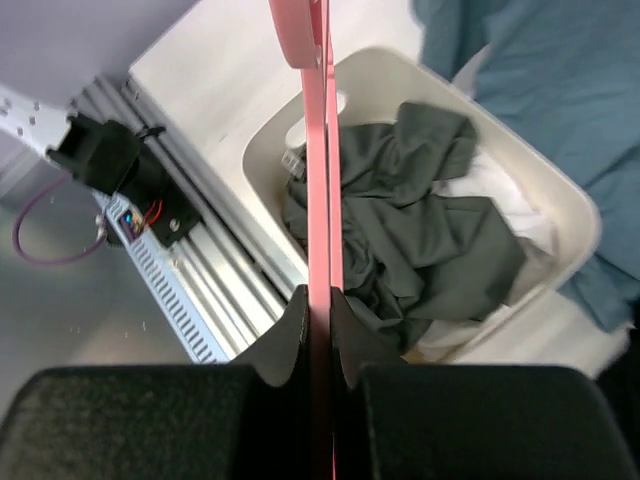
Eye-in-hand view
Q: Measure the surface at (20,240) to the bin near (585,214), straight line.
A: Looks like 78.7 centimetres.
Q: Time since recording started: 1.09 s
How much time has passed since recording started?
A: 1.09 seconds
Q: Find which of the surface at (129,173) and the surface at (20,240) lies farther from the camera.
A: The surface at (20,240) is the more distant one.
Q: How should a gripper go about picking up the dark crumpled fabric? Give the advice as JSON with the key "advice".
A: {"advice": "Pinch a raised fold and lift slowly, so that the fabric comes up without dragging other pieces along."}
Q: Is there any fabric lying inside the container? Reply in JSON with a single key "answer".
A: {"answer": "yes"}
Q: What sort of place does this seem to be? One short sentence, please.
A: It looks like a workspace with a pale tabletop and metal rails along its edge.
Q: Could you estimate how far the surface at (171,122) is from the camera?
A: I'd say 62.3 centimetres.
